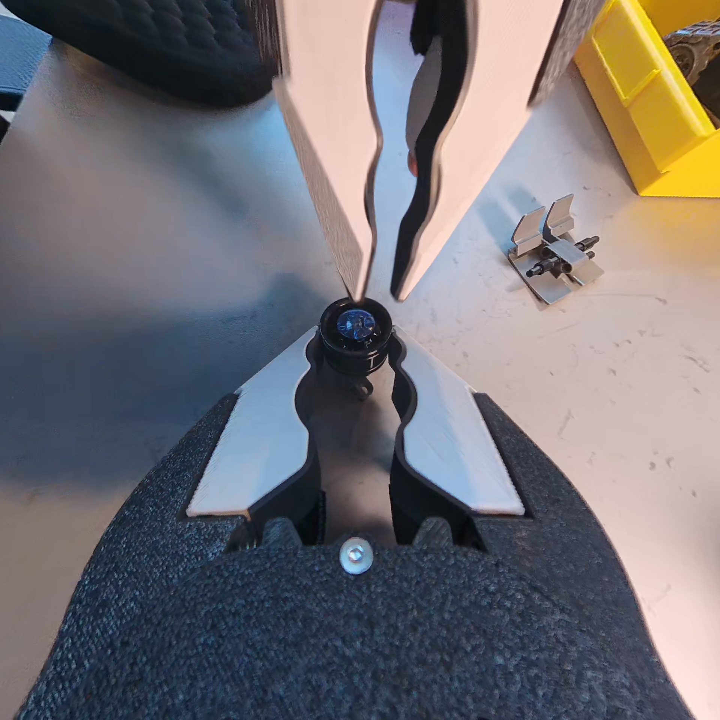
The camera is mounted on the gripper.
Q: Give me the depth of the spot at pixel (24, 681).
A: About 10.3 cm.
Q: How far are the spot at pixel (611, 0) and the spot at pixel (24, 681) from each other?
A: About 49.2 cm.
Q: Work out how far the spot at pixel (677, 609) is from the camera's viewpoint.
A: About 14.8 cm.
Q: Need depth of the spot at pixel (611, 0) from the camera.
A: About 22.1 cm.
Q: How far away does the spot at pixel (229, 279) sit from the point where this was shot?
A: About 15.9 cm.
